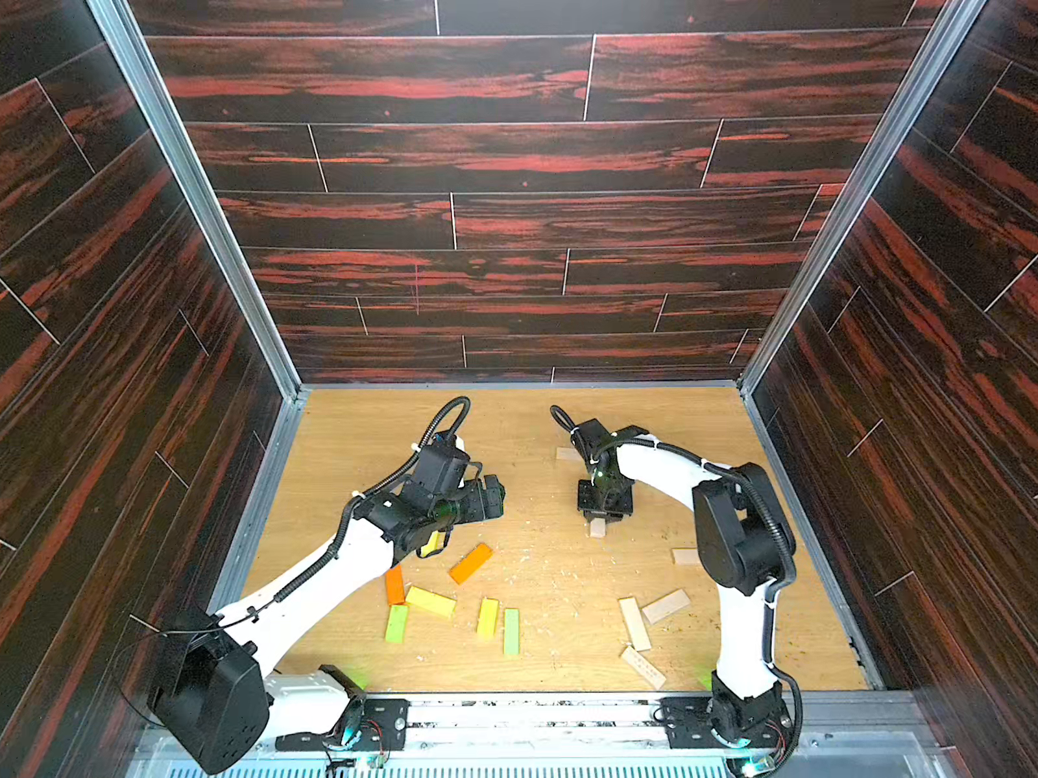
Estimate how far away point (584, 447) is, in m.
0.828
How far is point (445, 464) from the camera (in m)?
0.602
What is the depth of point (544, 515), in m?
0.990
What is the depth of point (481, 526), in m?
0.979
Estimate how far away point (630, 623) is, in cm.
84.1
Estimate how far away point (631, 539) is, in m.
0.948
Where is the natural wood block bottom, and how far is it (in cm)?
(632, 655), 80.5 cm
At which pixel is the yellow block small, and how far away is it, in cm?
(488, 615), 84.8 cm
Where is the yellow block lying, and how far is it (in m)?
(426, 600), 0.874 m
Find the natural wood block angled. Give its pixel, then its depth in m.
(662, 605), 0.863 m
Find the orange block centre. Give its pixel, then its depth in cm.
(470, 561), 92.6 cm
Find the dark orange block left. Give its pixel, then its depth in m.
(395, 582), 0.892 m
